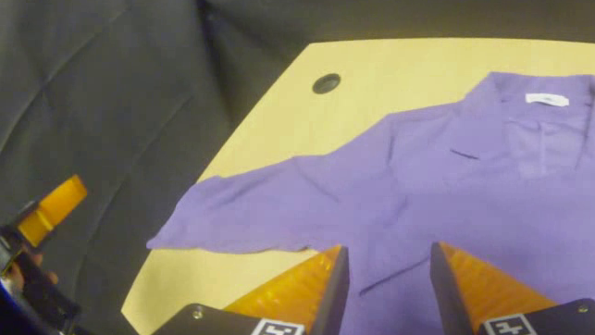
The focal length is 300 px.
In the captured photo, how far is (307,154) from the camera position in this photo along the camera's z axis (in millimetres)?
441

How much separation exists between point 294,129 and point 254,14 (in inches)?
16.99

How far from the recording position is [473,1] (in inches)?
13.46

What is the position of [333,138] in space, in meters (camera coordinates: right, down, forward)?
(0.053, -0.048, 0.434)

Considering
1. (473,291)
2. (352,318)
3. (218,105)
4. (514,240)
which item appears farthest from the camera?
(218,105)

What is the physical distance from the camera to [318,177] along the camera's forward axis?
1.280ft

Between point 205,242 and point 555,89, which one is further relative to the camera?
point 205,242

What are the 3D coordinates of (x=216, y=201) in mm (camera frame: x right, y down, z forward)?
(-129, 63, 459)

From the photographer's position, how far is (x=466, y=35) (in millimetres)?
416

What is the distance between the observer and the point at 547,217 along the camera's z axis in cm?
19.5

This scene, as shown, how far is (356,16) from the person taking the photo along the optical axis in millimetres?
520

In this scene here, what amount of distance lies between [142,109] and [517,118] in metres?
0.98

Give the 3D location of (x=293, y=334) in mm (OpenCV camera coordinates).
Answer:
(-6, 59, 79)

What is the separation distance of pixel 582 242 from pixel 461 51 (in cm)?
40.2

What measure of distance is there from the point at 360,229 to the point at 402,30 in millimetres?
440

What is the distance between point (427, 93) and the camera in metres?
0.39

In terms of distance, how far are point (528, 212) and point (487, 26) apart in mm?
376

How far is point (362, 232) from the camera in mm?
300

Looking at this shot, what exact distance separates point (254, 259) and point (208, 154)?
81.8cm

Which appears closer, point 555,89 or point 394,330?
point 394,330

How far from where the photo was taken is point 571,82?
0.790ft

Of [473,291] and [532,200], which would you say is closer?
[473,291]

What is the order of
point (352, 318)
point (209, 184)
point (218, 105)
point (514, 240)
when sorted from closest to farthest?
point (514, 240) < point (352, 318) < point (209, 184) < point (218, 105)
